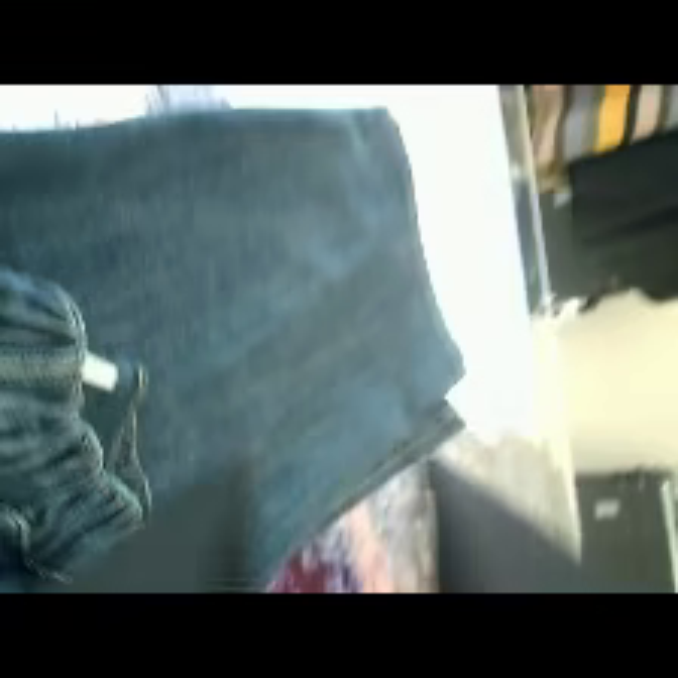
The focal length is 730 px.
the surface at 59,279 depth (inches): 13.2
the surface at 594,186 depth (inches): 40.5
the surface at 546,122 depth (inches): 38.9
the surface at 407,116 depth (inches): 29.6
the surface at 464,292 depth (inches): 31.7
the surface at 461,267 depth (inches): 31.9
